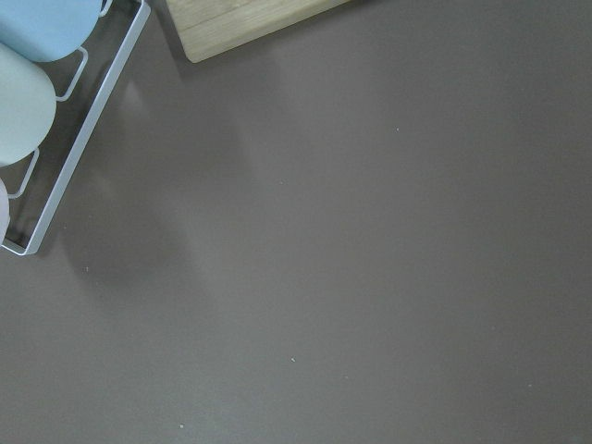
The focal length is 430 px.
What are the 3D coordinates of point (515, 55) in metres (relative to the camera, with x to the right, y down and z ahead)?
(0.167, -0.129, 0.327)

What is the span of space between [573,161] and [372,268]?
0.174 m

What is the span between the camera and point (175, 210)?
350 millimetres

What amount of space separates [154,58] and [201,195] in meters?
0.116

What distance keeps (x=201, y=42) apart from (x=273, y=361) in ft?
0.841

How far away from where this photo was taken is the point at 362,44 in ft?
1.095

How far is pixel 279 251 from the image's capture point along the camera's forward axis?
0.346m

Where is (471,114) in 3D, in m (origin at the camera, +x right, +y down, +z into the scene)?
(0.135, -0.085, 0.331)

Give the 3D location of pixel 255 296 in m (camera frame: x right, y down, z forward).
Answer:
(-0.033, 0.058, 0.349)

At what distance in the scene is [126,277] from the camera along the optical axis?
1.166 ft

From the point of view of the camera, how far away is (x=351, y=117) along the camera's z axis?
337 millimetres

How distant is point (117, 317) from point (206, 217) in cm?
11.3

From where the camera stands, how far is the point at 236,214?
347 millimetres

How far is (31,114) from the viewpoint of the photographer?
0.258 m

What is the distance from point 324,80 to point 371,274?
157mm

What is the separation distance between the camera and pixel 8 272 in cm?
36.2

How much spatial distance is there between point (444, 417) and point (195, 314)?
0.217 meters

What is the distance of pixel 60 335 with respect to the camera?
36.2 centimetres
